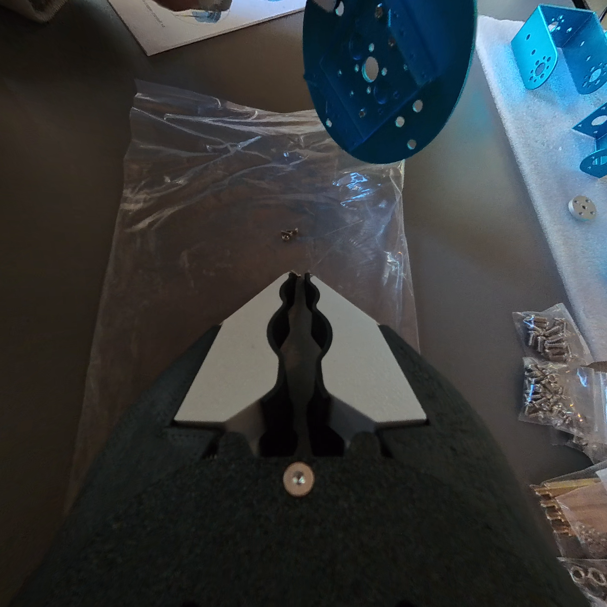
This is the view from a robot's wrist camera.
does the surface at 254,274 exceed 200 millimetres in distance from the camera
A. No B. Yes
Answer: A. No
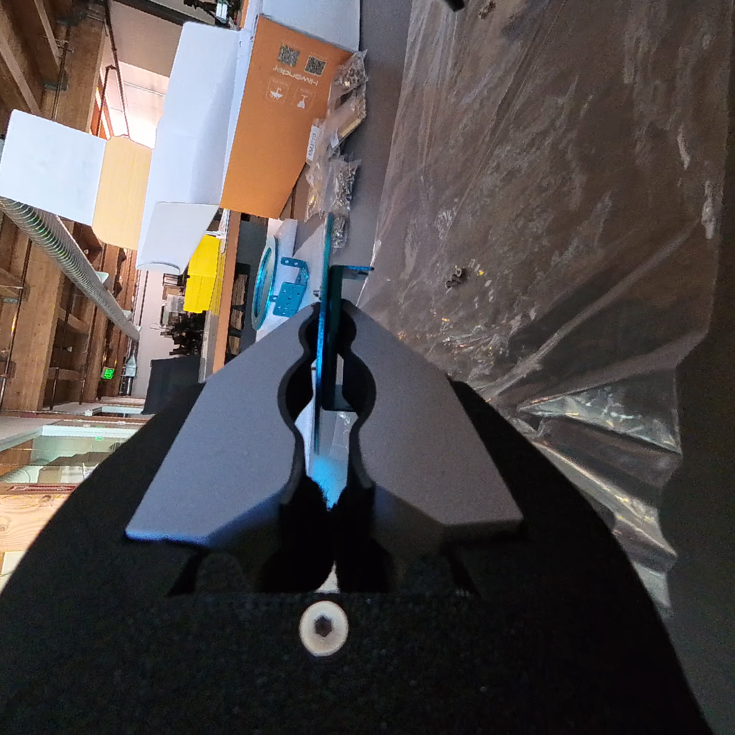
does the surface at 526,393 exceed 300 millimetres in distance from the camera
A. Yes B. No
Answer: B. No
